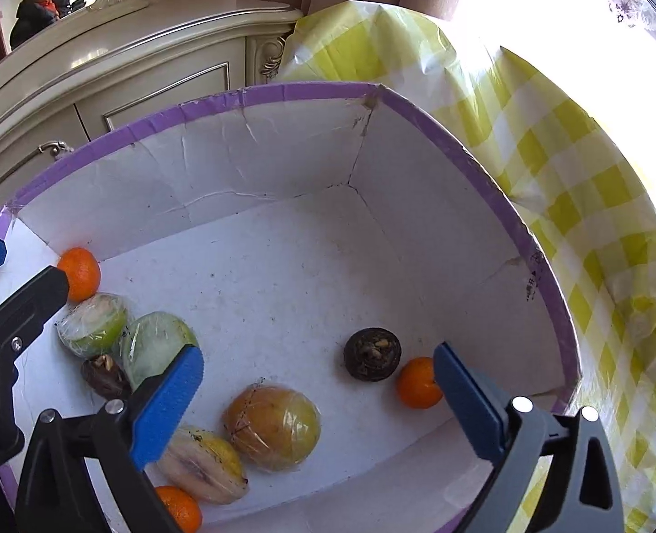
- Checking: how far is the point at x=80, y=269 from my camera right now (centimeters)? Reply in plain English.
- Maybe 16.2 cm.
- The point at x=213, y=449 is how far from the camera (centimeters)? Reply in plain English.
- Looks like 12.9 cm.
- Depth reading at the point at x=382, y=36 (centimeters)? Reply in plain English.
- Depth: 17.2 cm.
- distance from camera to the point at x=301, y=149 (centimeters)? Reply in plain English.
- The depth is 21.4 cm.
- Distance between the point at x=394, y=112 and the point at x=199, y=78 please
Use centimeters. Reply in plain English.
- Approximately 34.4 cm.
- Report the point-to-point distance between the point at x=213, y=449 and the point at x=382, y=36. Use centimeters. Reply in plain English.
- Close to 31.9 cm.
